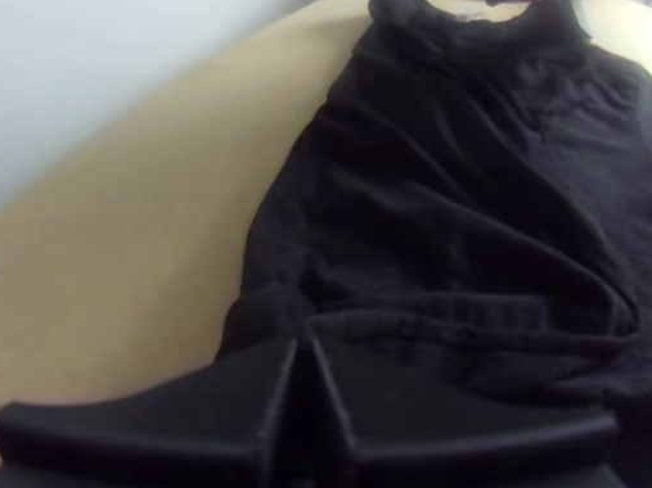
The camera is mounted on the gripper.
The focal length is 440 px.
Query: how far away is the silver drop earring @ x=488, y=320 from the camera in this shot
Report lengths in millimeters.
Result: I don't see a silver drop earring.
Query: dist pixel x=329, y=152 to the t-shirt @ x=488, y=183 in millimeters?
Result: 109mm
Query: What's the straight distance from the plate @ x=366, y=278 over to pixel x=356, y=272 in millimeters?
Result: This photo doesn't show any plate.
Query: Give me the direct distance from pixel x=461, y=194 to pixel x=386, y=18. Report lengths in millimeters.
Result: 242mm
